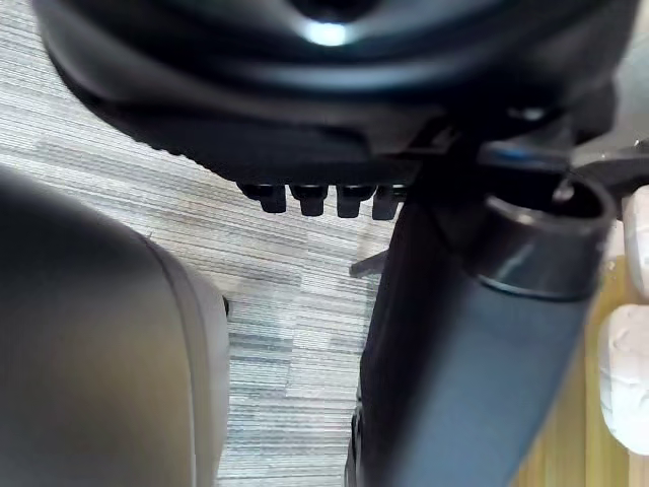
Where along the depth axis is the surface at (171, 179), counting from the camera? roughly 0.512 meters
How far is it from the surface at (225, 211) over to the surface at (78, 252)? roughly 0.436 meters
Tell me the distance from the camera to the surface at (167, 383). roughly 0.089 meters
